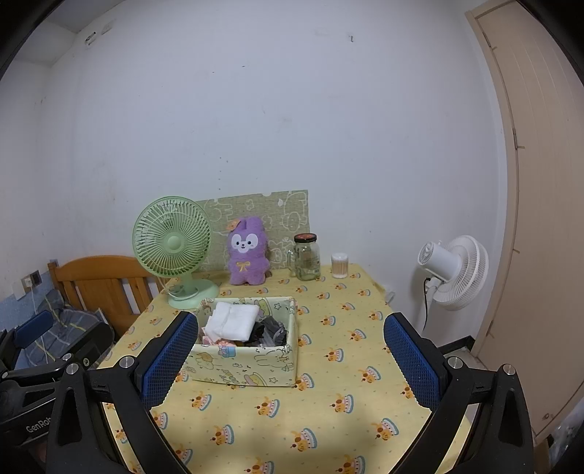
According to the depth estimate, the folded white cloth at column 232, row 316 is 373 millimetres from the camera.
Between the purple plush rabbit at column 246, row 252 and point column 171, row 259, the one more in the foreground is point column 171, row 259.
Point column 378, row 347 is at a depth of 394 millimetres.
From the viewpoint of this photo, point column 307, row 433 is 238 millimetres away.
